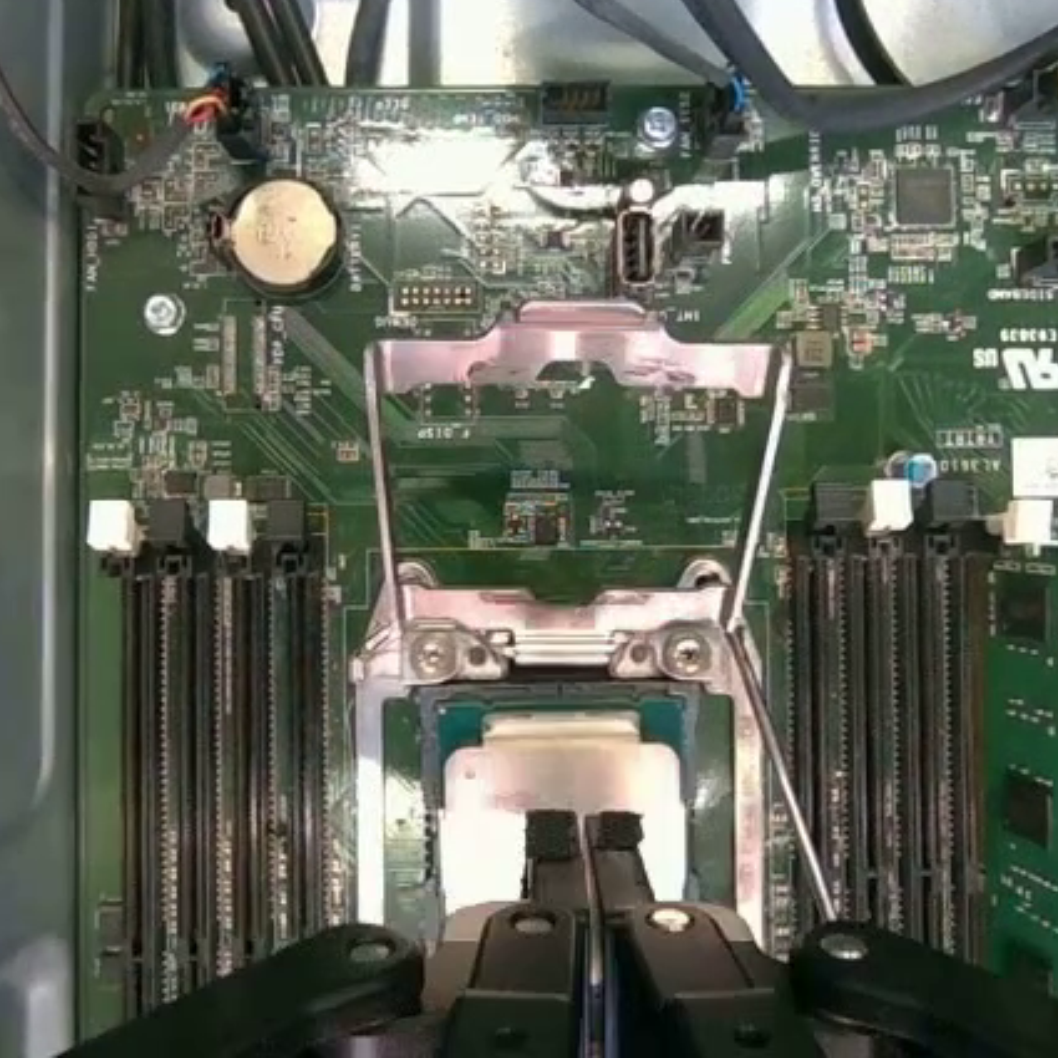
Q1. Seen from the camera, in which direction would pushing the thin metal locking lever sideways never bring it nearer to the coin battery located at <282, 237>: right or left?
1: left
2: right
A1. 2: right

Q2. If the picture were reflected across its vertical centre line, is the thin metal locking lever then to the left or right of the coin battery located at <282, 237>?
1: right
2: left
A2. 2: left

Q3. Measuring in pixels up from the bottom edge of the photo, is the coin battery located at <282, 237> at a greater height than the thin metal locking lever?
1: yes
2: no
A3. 1: yes

